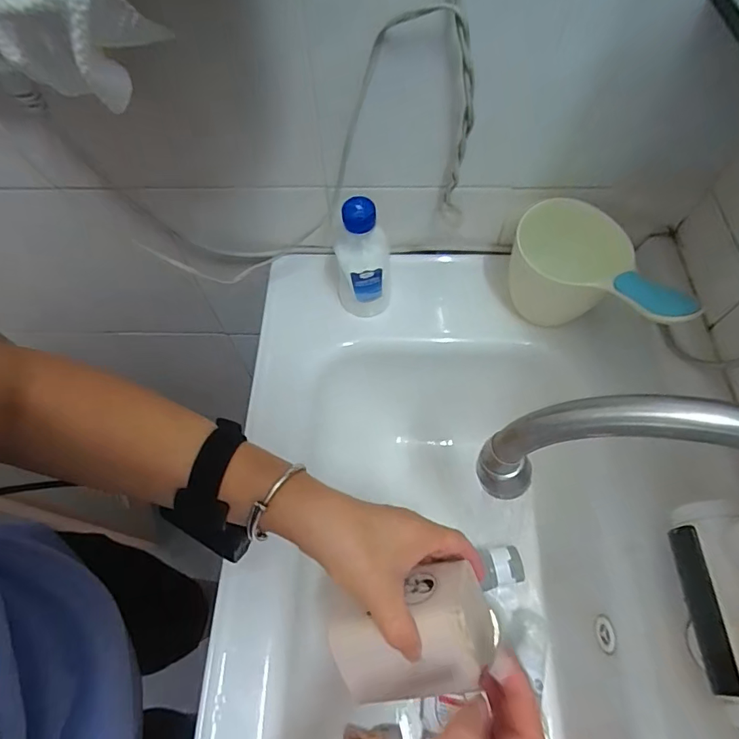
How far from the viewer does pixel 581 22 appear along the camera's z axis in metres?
0.354

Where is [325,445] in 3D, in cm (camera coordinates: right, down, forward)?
(-5.5, 9.4, 57.6)

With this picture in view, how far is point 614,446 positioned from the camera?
49.1 centimetres

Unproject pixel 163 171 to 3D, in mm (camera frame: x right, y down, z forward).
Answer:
(-214, -205, 473)

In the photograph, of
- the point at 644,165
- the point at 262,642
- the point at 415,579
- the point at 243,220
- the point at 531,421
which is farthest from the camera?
the point at 243,220

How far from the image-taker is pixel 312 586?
414mm

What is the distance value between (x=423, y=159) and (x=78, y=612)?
1.530ft

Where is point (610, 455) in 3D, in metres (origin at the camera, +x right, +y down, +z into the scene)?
(0.257, 0.091, 0.496)

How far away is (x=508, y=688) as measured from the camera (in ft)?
0.858

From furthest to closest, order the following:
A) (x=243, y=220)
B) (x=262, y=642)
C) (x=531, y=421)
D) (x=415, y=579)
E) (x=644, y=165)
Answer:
(x=243, y=220)
(x=644, y=165)
(x=262, y=642)
(x=415, y=579)
(x=531, y=421)

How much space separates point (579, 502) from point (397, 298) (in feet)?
1.059

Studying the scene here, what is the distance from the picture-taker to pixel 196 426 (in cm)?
30.2

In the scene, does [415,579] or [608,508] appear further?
[608,508]

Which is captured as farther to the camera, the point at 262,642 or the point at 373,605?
the point at 262,642

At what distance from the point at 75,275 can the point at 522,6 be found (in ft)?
2.122

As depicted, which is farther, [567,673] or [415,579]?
[567,673]

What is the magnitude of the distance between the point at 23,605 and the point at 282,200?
413mm

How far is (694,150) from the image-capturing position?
0.435m

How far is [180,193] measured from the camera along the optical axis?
0.498m

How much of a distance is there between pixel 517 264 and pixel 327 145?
25.5cm

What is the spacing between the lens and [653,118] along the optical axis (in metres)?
0.414

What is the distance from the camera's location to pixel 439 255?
562 mm

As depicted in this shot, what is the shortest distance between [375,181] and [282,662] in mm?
458
